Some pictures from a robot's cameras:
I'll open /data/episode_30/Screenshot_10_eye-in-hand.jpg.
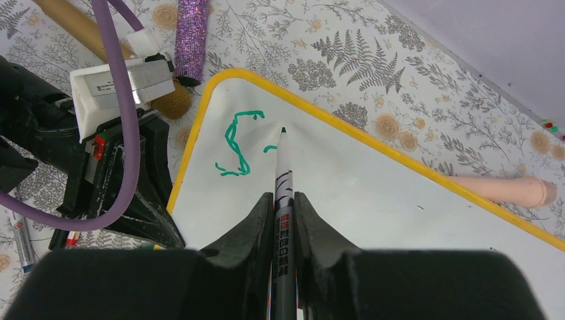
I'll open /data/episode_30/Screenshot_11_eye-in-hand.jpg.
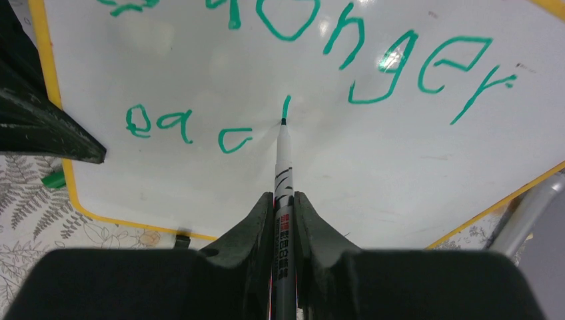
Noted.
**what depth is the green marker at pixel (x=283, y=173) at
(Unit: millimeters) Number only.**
153

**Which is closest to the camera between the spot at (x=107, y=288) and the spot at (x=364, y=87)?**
spot at (x=107, y=288)

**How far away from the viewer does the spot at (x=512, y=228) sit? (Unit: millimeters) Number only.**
458

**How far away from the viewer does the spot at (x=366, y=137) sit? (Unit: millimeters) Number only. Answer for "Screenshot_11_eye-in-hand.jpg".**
199

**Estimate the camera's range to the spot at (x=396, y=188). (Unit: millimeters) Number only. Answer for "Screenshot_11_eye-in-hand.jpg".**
238

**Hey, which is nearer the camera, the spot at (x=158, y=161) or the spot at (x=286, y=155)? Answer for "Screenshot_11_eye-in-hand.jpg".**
spot at (x=286, y=155)

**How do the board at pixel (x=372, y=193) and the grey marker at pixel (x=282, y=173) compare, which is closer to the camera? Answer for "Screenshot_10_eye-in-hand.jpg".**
grey marker

